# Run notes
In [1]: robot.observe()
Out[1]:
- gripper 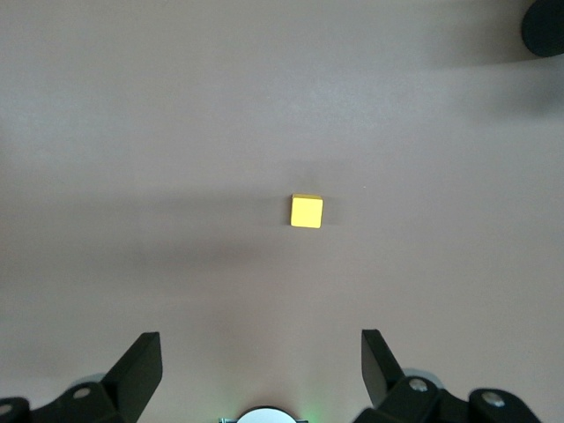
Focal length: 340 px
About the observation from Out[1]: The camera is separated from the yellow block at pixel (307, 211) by 571 mm.
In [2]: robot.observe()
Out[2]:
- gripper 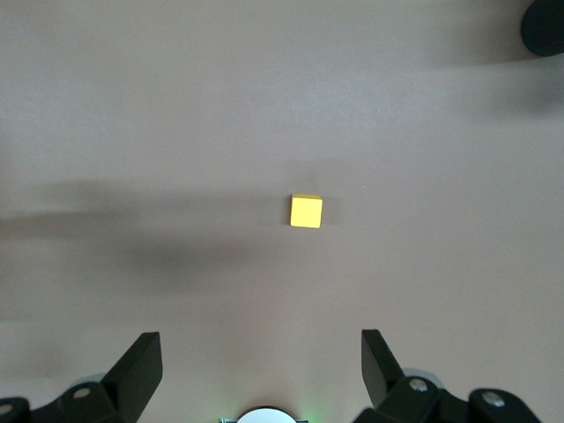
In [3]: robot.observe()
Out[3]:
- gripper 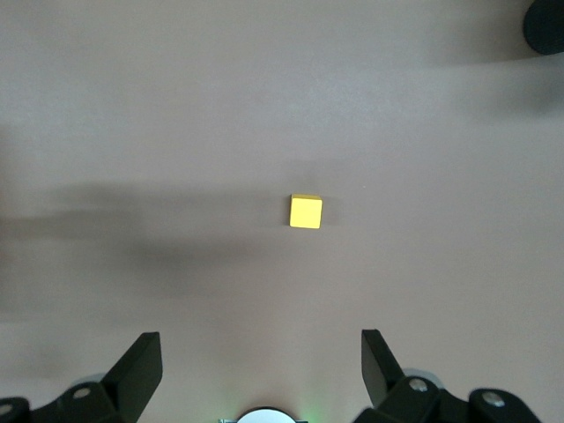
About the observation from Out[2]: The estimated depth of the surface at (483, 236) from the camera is 627 mm.
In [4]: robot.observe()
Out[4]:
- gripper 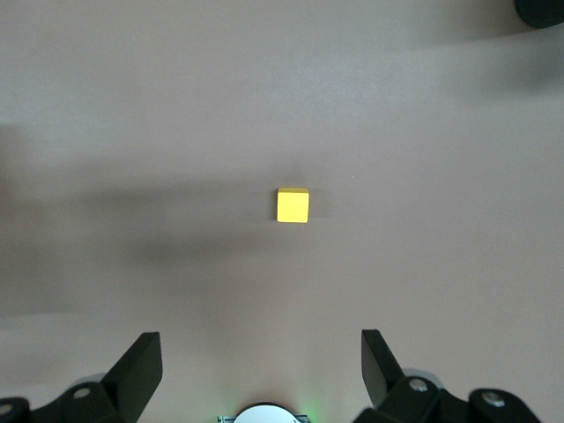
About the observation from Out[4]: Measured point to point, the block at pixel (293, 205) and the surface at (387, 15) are 328 mm apart.
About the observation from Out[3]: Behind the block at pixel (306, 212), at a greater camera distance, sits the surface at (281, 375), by 122 mm.
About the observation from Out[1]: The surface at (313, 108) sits 584 mm from the camera.
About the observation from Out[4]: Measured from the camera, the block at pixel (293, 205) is 546 mm away.
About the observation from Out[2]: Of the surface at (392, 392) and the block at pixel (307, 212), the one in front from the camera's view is the surface at (392, 392).
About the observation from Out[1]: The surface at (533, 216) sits 619 mm from the camera.
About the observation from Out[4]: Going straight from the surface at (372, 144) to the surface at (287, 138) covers 143 mm.
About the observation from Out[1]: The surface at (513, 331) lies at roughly 666 mm from the camera.
